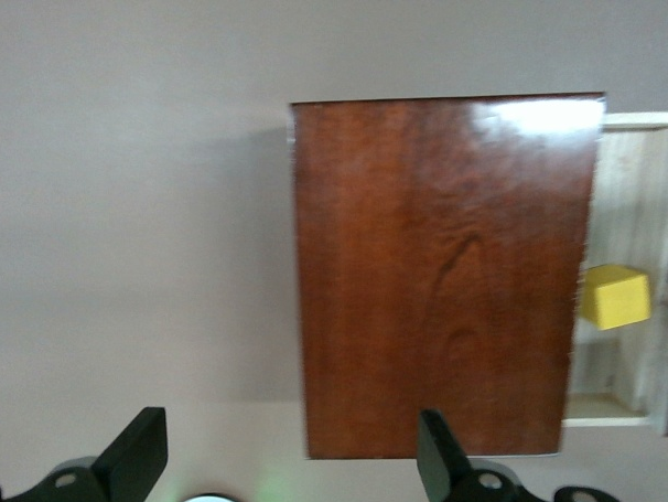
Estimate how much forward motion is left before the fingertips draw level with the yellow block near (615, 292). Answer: 25.8 cm
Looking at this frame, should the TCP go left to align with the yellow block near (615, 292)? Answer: No
